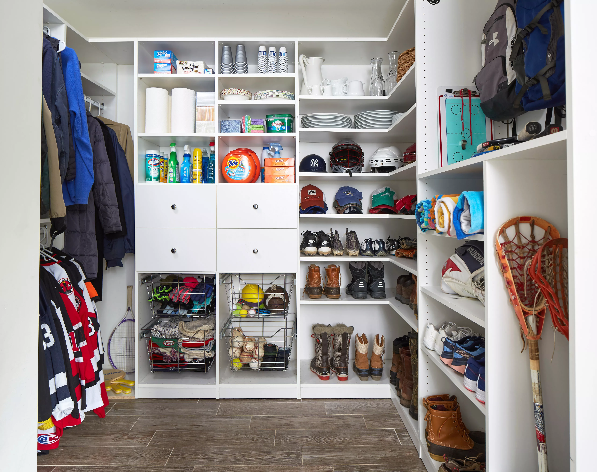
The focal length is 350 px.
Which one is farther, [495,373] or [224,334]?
[224,334]

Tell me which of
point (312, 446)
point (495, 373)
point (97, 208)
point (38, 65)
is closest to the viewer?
point (38, 65)

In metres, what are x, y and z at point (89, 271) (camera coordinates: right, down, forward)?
(-1.24, 0.21, 2.06)

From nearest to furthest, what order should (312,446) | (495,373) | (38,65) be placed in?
(38,65) → (495,373) → (312,446)

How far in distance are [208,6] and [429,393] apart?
254cm

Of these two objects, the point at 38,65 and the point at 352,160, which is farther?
the point at 352,160

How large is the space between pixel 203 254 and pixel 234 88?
116 centimetres

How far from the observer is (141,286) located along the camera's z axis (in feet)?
7.94

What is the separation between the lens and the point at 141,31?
2.43 meters

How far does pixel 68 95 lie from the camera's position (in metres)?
1.83

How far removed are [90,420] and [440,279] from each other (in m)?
2.16

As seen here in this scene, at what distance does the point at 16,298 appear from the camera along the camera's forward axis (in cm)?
68

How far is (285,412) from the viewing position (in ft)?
7.00

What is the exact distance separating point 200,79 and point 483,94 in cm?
175

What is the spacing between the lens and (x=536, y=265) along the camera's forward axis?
3.22 feet

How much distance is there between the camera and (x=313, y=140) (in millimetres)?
2648

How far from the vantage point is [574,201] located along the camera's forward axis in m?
0.74

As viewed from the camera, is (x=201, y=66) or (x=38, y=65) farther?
(x=201, y=66)

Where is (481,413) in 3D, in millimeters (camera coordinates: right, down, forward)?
(897, 874, 1711)

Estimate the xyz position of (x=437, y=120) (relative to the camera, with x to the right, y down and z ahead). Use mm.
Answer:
(686, -571, 1721)

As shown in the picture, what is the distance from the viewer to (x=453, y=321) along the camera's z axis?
1732 millimetres

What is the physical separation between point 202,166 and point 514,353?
2.06 metres

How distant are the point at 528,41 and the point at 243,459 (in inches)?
82.6
